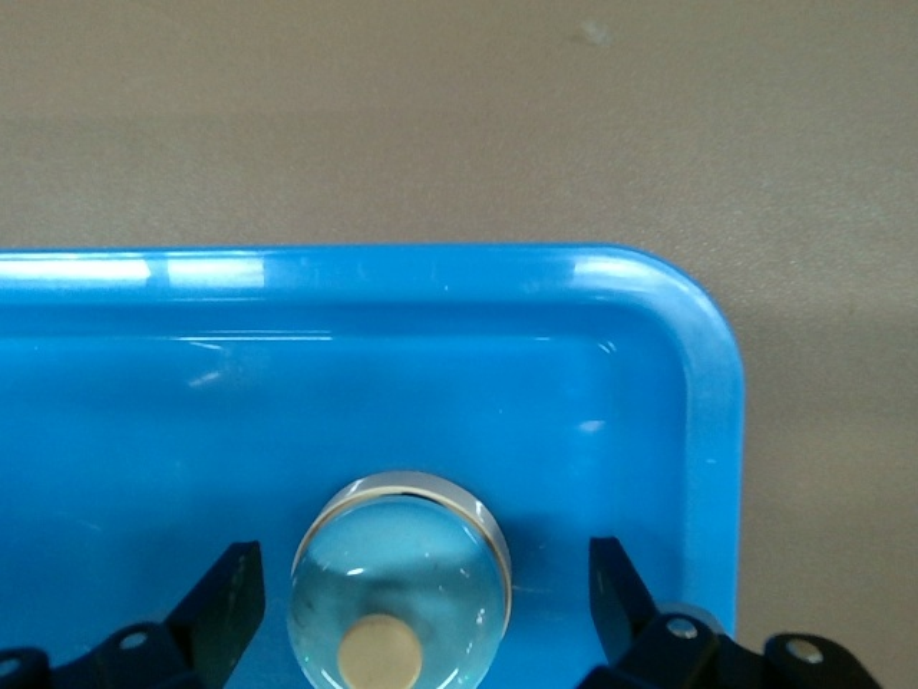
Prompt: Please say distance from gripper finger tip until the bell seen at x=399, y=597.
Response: 2.9cm.

